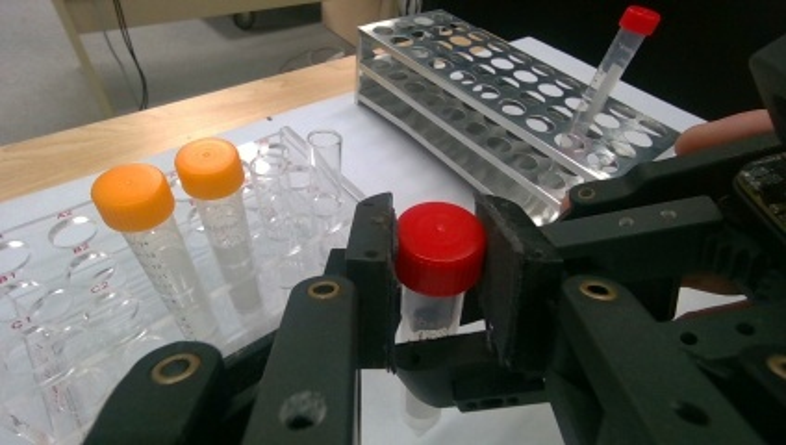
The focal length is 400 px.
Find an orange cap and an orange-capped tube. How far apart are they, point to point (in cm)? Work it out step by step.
Orange cap: pixel (132, 191), depth ≈ 11.9 cm
Orange-capped tube: pixel (208, 164), depth ≈ 13.2 cm
Difference in the image plane ≈ 2.0 cm
Depth difference = 13.2 − 11.9 = 1.3 cm
Distance = √(difference in the image plane² + depth difference²) = √(2.0² + 1.3²) = 2.4 cm
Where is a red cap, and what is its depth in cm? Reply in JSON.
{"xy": [440, 230], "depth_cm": 10.2}
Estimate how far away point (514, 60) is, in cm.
32.4
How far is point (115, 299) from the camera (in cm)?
15.3
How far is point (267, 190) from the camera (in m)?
0.200
